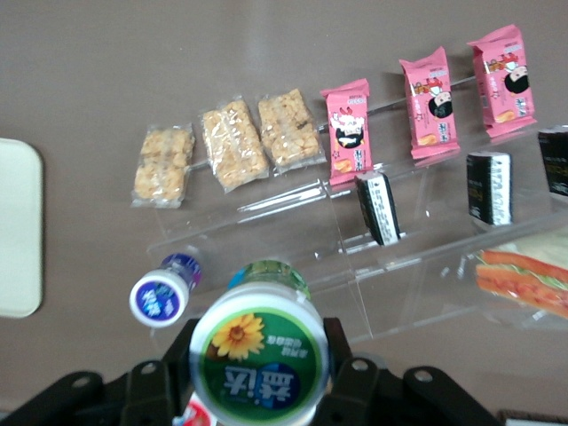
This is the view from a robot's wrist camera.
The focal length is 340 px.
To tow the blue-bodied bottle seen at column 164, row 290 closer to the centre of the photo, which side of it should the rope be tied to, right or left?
right

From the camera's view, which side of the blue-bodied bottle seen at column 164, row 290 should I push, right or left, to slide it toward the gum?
left

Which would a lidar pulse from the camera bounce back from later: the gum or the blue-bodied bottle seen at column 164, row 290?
the blue-bodied bottle

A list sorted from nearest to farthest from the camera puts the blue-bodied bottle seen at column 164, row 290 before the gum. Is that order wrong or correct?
wrong

